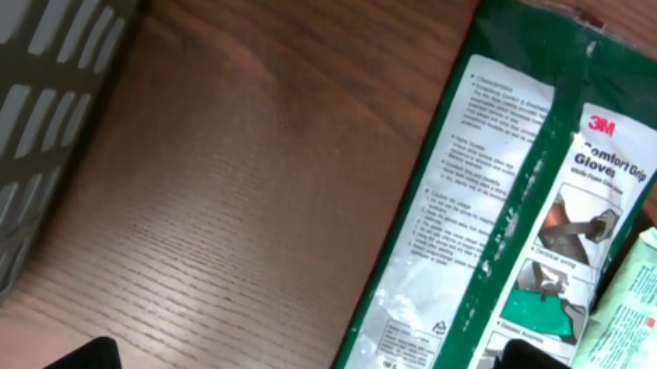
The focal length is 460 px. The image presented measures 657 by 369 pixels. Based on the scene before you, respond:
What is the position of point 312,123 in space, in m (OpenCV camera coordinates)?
(-0.010, -0.034, 0.262)

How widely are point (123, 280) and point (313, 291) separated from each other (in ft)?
0.368

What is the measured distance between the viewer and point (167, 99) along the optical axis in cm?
25.1

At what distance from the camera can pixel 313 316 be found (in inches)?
10.73

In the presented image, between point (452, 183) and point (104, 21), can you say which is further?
point (452, 183)

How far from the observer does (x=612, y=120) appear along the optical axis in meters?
0.264

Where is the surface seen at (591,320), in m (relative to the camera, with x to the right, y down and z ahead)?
(0.159, 0.082, 0.277)

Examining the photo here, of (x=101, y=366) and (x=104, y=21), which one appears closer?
(x=101, y=366)

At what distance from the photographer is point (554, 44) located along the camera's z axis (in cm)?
26.4

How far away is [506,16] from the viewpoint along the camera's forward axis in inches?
10.39

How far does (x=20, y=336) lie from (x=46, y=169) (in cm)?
13.1

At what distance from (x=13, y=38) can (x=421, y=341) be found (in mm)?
243

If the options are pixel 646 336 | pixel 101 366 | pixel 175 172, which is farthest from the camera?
pixel 646 336

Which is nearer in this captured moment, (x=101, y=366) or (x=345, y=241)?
(x=101, y=366)

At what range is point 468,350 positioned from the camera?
0.269 m

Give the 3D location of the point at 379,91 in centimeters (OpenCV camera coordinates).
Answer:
(2.9, -5.3, 26.5)

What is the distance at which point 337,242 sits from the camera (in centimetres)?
27.0

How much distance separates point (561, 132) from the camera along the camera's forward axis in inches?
10.29

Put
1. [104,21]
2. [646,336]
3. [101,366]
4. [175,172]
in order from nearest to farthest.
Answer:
[101,366] → [104,21] → [175,172] → [646,336]

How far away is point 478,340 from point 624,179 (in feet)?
0.408

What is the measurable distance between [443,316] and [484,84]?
0.443 feet

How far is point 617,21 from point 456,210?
0.148 meters

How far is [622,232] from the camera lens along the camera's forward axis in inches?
10.83
